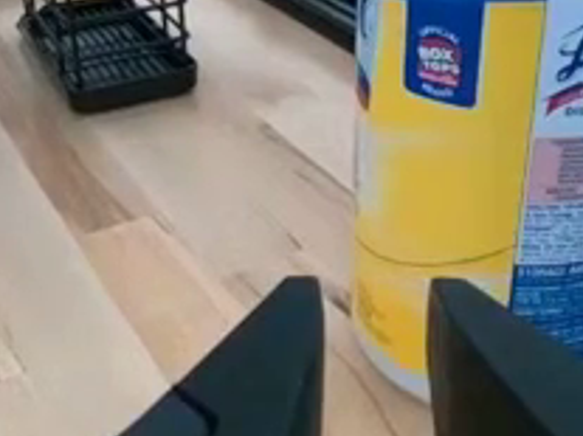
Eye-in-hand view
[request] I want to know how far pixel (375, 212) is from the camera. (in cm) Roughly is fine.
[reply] From the lens, pixel (375, 212) is about 30 cm away.
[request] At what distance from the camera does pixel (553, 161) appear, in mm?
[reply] Seen from the camera, pixel (553, 161) lies at a depth of 263 mm.
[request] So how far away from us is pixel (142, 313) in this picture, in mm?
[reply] The depth of pixel (142, 313) is 376 mm.
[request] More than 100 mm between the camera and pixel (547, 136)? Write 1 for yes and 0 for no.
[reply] 1
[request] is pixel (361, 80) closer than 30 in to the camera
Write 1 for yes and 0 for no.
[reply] 1
